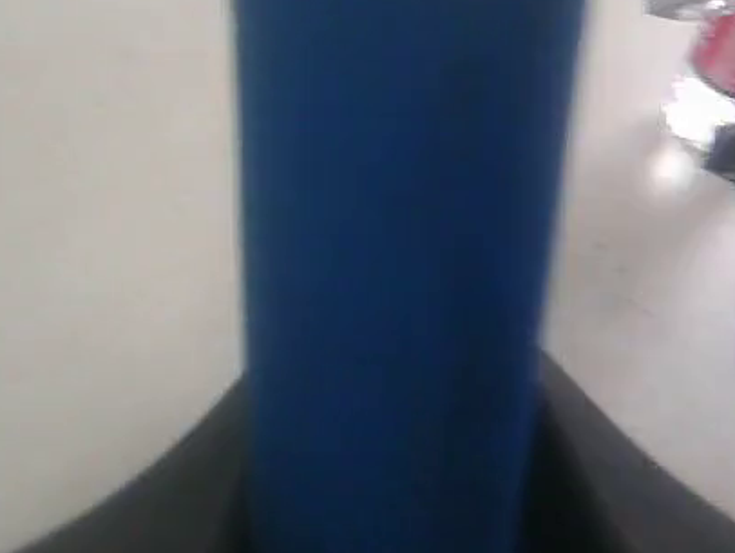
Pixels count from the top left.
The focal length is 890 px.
I'm trying to figure out if the spot at (x=8, y=194) or the spot at (x=319, y=430) is closer to the camera. Which?
=> the spot at (x=319, y=430)
Depth to the spot at (x=11, y=22), please. (in cm) No need to be exact.
=> 47 centimetres
Say the depth of the spot at (x=373, y=352). (in cm) No need to be exact.
=> 8 centimetres
Determine whether the spot at (x=723, y=483) is positioned farther from the camera than the spot at (x=38, y=89). (Y/N)
=> N
What's the range from the camera to the spot at (x=618, y=93) (cm)? No need to be exact.
=> 51 centimetres
